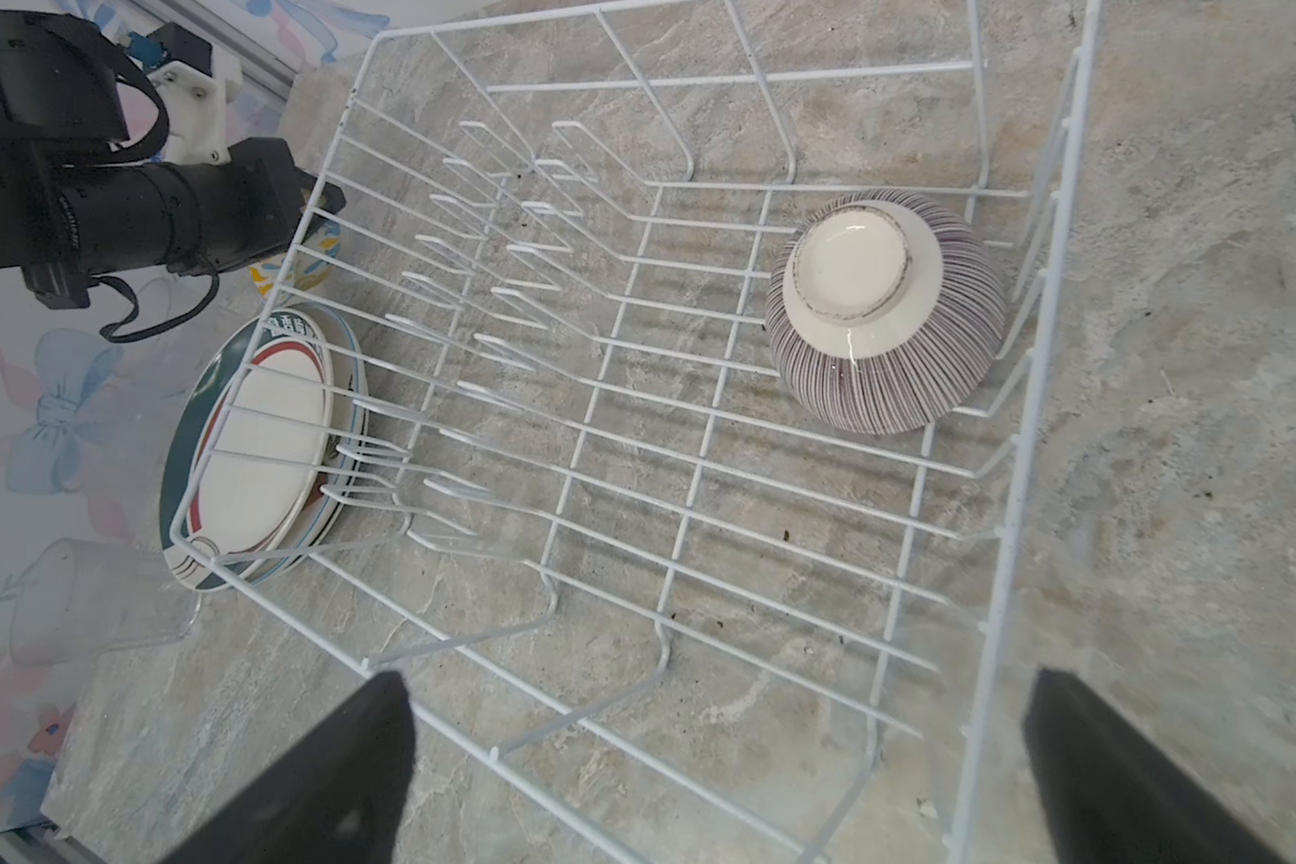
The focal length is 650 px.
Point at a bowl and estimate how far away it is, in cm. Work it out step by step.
Pixel: (883, 308)
Endpoints: (853, 194), (916, 428)
Apparent size = √((916 - 853)² + (428 - 194)²) = 242 px
Actual size ≈ 9.9 cm
Distance from the camera = focal length × actual size / apparent size = 650 × 9.9 / 242 = 26.6 cm
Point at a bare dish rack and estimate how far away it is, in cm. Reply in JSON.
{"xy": [722, 595], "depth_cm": 34.0}
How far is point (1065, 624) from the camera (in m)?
0.271
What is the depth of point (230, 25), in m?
0.715
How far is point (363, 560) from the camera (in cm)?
46.8
